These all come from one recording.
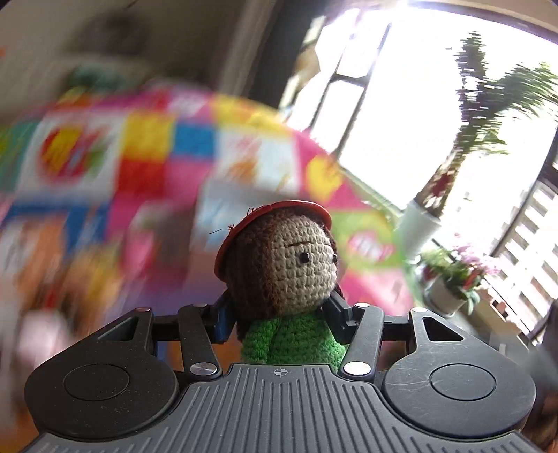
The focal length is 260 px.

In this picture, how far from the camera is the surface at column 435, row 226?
1.404 metres

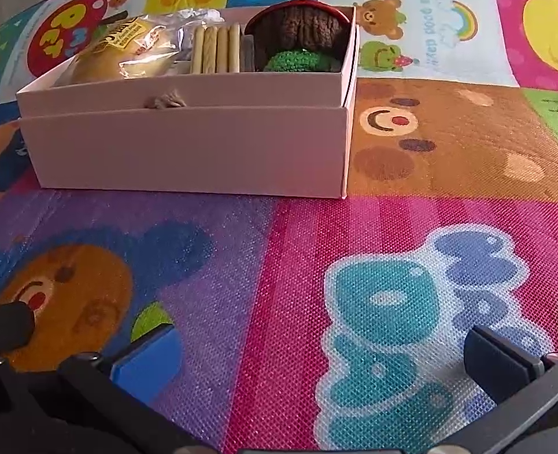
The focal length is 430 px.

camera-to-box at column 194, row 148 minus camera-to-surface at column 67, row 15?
-0.237 metres

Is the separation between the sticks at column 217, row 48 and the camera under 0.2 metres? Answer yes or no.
no

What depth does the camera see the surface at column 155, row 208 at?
0.230 metres

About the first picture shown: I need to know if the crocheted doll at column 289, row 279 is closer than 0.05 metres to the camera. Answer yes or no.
no

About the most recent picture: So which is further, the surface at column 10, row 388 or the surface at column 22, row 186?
the surface at column 22, row 186

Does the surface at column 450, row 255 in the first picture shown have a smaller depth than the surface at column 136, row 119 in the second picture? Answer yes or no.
no

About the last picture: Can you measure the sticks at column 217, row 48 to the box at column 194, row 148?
0.081 metres

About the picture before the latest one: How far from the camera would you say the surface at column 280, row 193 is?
0.442 metres

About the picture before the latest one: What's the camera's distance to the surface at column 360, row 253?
0.504 metres

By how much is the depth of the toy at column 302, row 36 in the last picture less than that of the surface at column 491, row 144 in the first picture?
0.918 metres

